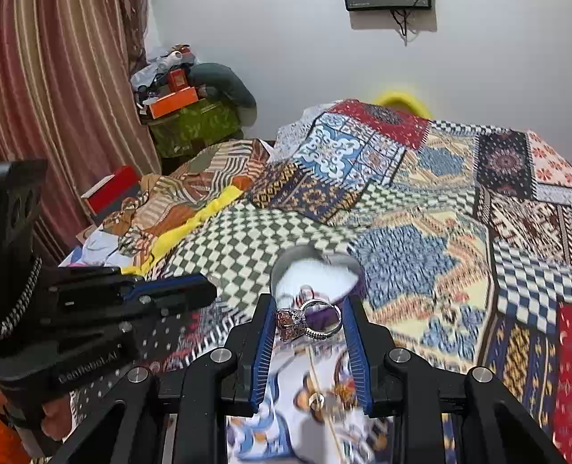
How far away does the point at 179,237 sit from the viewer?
50.2 centimetres

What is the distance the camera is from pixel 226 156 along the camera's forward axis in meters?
1.083

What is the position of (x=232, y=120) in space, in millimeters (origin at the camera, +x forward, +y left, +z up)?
(1676, 351, 722)

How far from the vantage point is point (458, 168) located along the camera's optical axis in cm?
52.2

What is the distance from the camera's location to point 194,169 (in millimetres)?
1111

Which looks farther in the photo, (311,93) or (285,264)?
(311,93)

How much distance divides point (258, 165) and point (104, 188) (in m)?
0.706

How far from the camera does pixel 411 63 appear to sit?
1019mm

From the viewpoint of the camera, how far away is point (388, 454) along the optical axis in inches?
5.00

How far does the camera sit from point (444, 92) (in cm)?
101.8

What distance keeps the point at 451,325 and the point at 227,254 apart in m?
0.282

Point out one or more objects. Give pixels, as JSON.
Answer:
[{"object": "bracelet", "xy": [291, 323]}]

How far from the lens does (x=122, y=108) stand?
1.450 m

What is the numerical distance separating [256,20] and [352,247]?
5.059 feet

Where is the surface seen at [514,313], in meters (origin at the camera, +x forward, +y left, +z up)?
(0.184, -0.210, -0.076)

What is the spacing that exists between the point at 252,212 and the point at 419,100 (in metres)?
1.131

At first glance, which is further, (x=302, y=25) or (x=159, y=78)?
(x=159, y=78)

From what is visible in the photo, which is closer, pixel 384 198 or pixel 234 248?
pixel 234 248
